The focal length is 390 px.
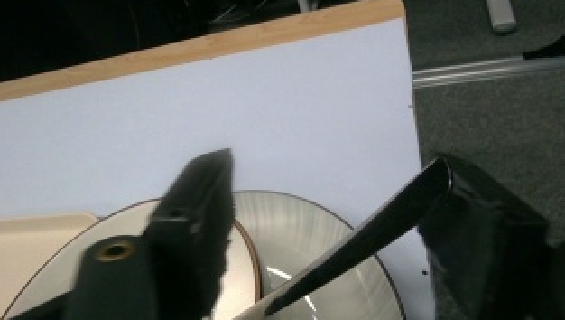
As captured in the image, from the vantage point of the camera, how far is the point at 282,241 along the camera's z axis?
8.38 inches

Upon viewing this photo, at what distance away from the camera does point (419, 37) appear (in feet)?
4.664

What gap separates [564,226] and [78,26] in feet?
5.326

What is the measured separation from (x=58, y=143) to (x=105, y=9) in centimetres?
126.5

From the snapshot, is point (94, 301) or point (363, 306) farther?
point (363, 306)

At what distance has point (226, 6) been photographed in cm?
202.3

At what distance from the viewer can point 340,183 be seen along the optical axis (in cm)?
25.2

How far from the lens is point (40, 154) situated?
1.308 ft

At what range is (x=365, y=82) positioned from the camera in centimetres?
31.5

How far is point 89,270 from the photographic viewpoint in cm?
6.4

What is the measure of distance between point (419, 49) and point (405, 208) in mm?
1421

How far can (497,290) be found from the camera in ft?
0.219

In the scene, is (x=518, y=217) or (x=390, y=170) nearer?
(x=518, y=217)

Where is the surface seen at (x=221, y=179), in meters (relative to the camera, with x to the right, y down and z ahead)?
(-0.014, 0.005, 0.091)

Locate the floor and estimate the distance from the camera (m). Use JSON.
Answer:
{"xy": [556, 109], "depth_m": 1.022}

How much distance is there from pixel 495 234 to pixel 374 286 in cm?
12.3

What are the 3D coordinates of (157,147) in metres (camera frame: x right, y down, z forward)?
(-0.108, -0.011, 0.342)

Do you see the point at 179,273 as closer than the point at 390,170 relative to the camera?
Yes
